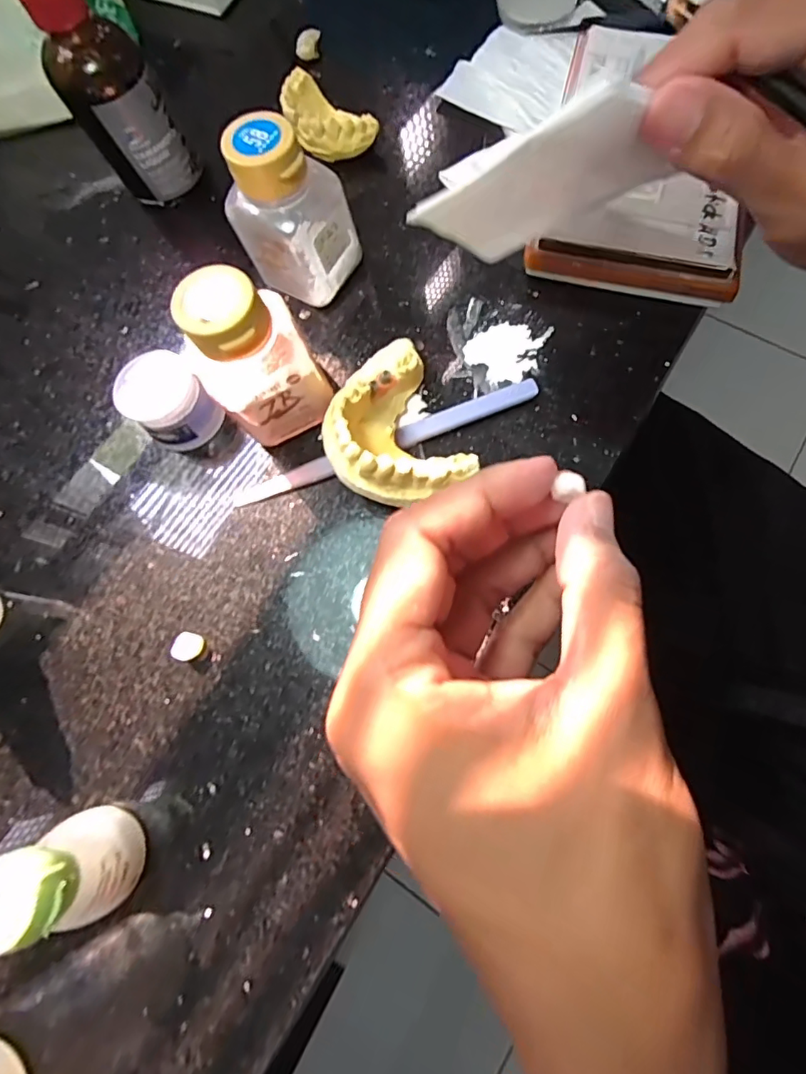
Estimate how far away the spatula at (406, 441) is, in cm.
23.6
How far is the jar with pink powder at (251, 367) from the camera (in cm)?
21.3
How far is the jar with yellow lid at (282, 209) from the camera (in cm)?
23.6
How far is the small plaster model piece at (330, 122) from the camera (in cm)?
28.8
